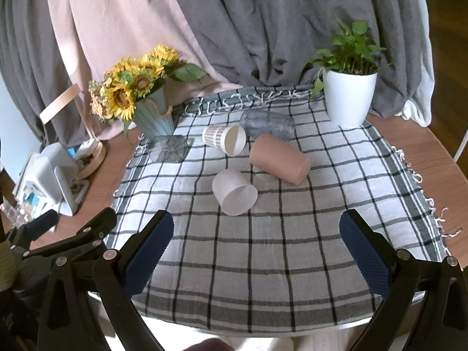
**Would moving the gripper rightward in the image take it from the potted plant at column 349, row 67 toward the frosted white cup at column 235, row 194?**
no

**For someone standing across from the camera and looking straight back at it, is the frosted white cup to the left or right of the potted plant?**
right

